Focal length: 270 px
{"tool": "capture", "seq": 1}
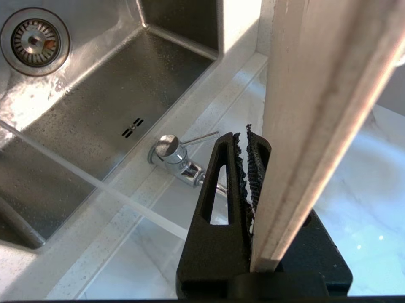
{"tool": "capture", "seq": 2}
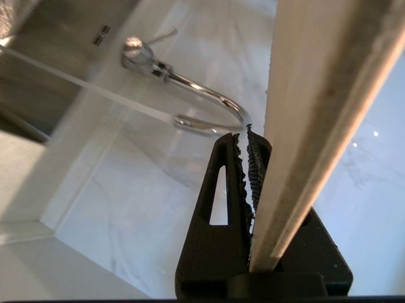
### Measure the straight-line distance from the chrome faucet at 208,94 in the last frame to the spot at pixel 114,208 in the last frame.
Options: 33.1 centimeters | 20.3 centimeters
33.1 centimeters

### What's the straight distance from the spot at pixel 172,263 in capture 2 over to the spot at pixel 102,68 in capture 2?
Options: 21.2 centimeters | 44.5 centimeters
44.5 centimeters

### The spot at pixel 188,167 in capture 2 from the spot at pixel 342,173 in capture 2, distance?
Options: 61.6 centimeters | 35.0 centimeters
35.0 centimeters

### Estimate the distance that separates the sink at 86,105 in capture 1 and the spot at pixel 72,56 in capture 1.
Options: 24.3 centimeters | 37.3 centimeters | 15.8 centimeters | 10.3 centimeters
10.3 centimeters

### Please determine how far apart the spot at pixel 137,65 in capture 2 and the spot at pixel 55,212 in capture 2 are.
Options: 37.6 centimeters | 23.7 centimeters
37.6 centimeters

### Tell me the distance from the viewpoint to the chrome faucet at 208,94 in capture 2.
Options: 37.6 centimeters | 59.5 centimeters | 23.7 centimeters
59.5 centimeters

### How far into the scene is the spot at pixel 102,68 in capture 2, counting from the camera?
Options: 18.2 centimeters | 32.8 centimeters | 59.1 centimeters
59.1 centimeters

